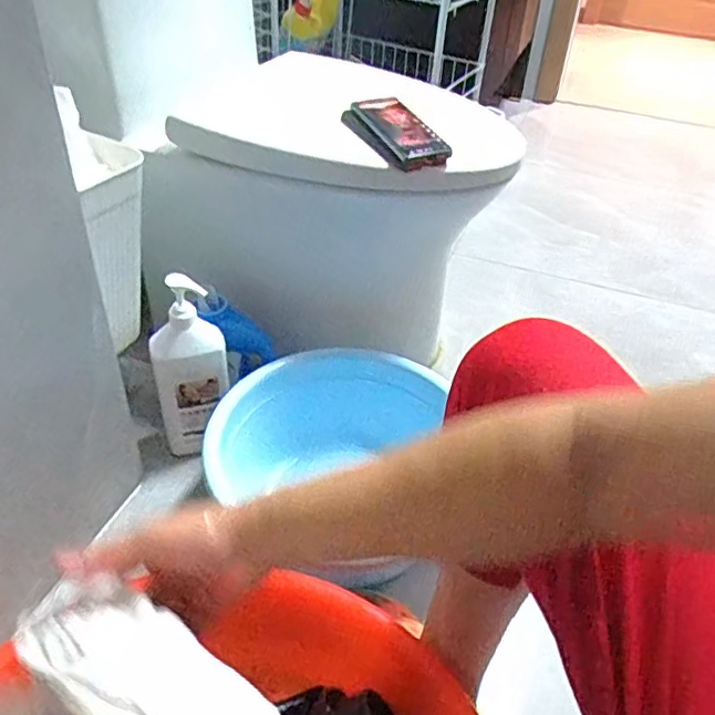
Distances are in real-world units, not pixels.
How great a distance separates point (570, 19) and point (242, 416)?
2.196 metres

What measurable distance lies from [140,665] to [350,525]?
14.1 centimetres

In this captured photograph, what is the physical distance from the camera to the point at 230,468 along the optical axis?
93.3 centimetres

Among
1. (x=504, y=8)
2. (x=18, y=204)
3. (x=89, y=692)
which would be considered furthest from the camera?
(x=504, y=8)

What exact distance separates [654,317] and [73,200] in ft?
3.962

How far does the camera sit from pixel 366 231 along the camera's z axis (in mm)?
955

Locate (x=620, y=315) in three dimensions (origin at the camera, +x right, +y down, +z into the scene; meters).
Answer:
(0.594, -0.094, 1.449)

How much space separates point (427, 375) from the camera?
0.939m

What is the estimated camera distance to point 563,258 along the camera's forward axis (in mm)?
1594

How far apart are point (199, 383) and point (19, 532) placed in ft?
0.919

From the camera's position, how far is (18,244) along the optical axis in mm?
627

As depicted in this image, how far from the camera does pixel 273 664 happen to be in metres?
0.684

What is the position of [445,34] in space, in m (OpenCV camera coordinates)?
(0.165, -0.603, 1.197)

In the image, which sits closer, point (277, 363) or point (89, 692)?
point (89, 692)

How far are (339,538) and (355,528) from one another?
0.015 metres

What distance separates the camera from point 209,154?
0.853 metres

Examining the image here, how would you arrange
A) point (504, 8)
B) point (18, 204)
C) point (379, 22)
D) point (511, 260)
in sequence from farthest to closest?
1. point (504, 8)
2. point (511, 260)
3. point (379, 22)
4. point (18, 204)

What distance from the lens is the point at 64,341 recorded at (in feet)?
2.382

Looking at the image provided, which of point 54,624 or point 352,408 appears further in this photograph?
point 352,408

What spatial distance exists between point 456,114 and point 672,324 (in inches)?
27.22

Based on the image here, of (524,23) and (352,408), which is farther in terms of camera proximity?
(524,23)

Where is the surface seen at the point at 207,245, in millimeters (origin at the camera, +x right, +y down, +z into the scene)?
(-236, -177, 1023)

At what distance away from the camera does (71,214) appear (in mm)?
667
